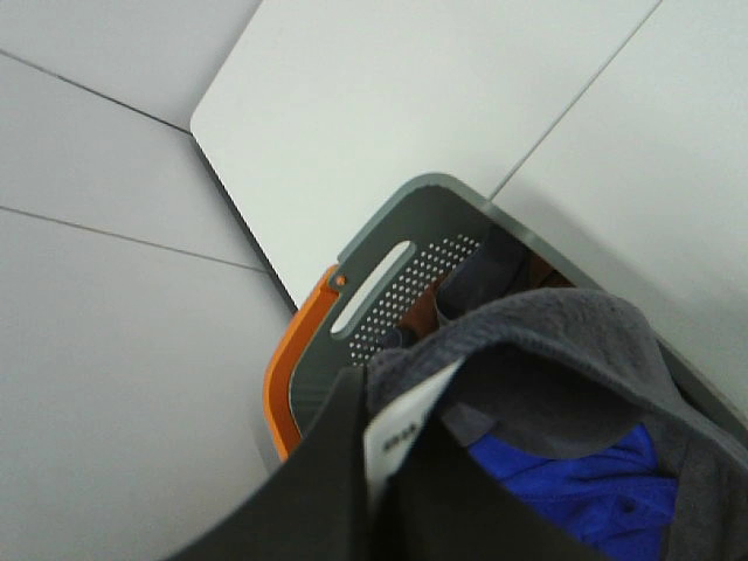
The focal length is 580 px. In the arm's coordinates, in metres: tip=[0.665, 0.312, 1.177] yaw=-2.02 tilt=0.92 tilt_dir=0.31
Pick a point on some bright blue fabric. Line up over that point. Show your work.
Bright blue fabric: at (583, 490)
Where the gripper would land: (745, 409)
Error right in the image: about -0.098 m
Error up in the image: about -0.059 m
Image right, in the arm's axes = (cos(yaw), sin(yaw)) = (cos(-2.02), sin(-2.02)) = (-0.434, -0.901)
Image up, in the arm's axes = (-sin(yaw), cos(yaw)) = (0.901, -0.434)
Move = error right * image right + error up * image up = -0.098 * (-0.434, -0.901) + (-0.059) * (0.901, -0.434) = (-0.011, 0.114) m
New position = tip + move = (0.665, 0.312) + (-0.011, 0.114) = (0.654, 0.426) m
Length of the move = sqrt((-0.011)^2 + 0.114^2) = 0.115 m
Lined up before the move (within 0.02 m)? 0.115 >= 0.02, so no
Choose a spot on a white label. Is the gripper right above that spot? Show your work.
White label: at (410, 423)
Where the gripper would land: (745, 409)
Error right in the image: about 0.024 m, ignoring height (the point only appears left of the landing spot because of the viewpoint)
Error up in the image: about -0.003 m
Image right, in the arm's axes = (cos(yaw), sin(yaw)) = (cos(-2.02), sin(-2.02)) = (-0.434, -0.901)
Image up, in the arm's axes = (-sin(yaw), cos(yaw)) = (0.901, -0.434)
Move = error right * image right + error up * image up = 0.024 * (-0.434, -0.901) + (-0.003) * (0.901, -0.434) = (-0.013, -0.020) m
New position = tip + move = (0.665, 0.312) + (-0.013, -0.020) = (0.652, 0.292) m
Length of the move = sqrt((-0.013)^2 + (-0.020)^2) = 0.024 m
Lined up (within 0.02 m)? 0.024 >= 0.02, so no
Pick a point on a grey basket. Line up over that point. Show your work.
Grey basket: at (403, 221)
Where the gripper would land: (745, 409)
Error right in the image: about -0.190 m
Error up in the image: about 0.143 m
Image right, in the arm's axes = (cos(yaw), sin(yaw)) = (cos(-2.02), sin(-2.02)) = (-0.434, -0.901)
Image up, in the arm's axes = (-sin(yaw), cos(yaw)) = (0.901, -0.434)
Move = error right * image right + error up * image up = -0.190 * (-0.434, -0.901) + 0.143 * (0.901, -0.434) = (0.211, 0.109) m
New position = tip + move = (0.665, 0.312) + (0.211, 0.109) = (0.876, 0.421) m
Length of the move = sqrt(0.211^2 + 0.109^2) = 0.237 m
Lined up before the move (within 0.02 m)? 0.237 >= 0.02, so no
